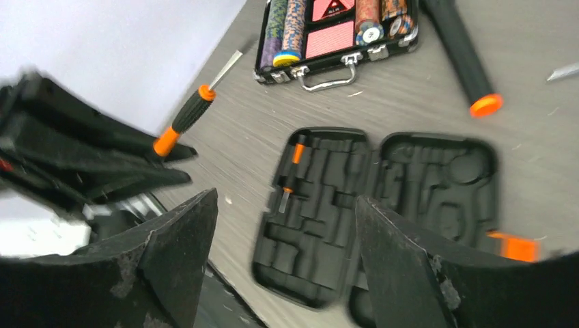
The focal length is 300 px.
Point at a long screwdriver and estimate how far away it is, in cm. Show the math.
Location: (300, 145)
Opposite edges: (282, 212), (302, 134)
Apparent size = √((302 - 282)² + (212 - 134)²) = 81 px
True size ≈ 12.9 cm
Depth = focal length · true size / apparent size = 300 · 12.9 / 81 = 47.8 cm
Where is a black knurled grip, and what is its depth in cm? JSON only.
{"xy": [196, 106], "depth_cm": 18.9}
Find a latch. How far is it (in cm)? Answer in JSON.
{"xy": [379, 54], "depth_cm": 46.5}
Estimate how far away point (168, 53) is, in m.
0.73
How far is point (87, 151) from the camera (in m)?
0.21
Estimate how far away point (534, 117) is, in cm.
35.4
